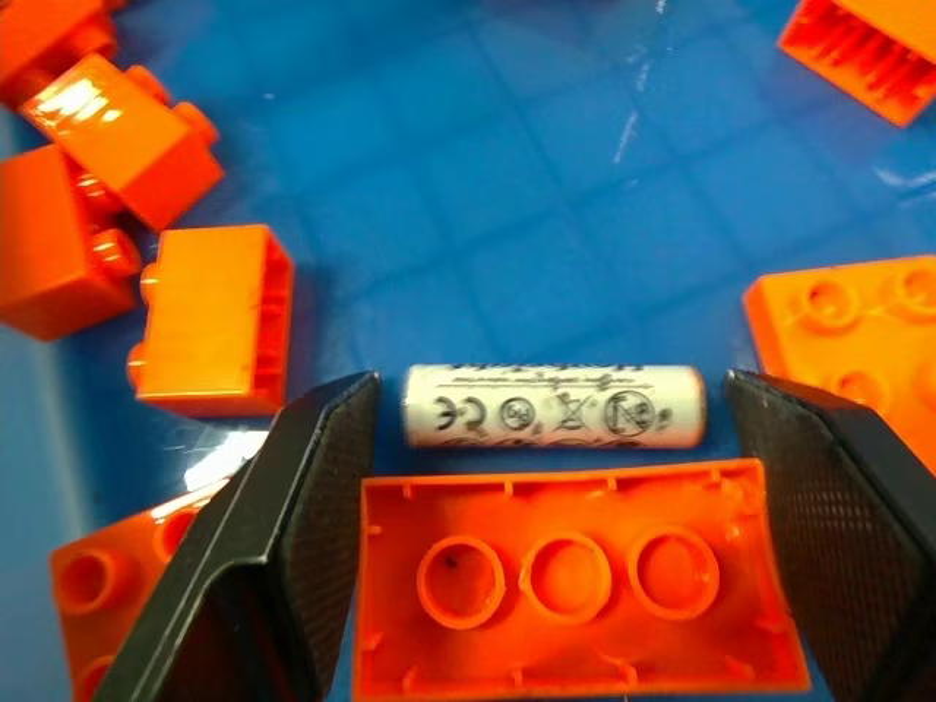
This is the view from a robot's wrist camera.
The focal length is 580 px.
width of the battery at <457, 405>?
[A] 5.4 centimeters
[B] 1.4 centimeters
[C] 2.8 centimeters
B
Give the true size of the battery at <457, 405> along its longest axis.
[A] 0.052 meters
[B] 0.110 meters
A
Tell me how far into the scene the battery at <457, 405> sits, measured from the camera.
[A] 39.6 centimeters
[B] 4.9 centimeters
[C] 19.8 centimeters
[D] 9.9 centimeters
D
